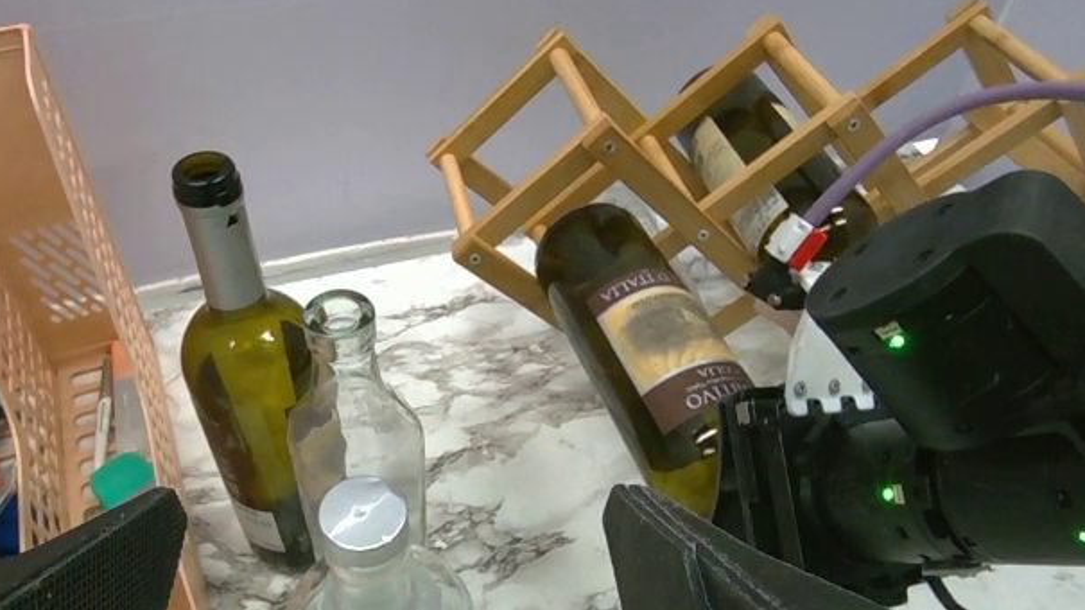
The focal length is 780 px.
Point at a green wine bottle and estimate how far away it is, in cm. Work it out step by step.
Location: (664, 372)
Edges: (597, 389), (710, 322)
Apparent span = sqrt((710 - 597)**2 + (389 - 322)**2) = 131 px
Physical span ~ 7.1 cm
Distance from the camera = focal length * physical span / apparent span = 780 * 7.1 / 131 = 42.3 cm
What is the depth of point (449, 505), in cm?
55.8
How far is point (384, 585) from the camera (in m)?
0.299
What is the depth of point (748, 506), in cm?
33.3
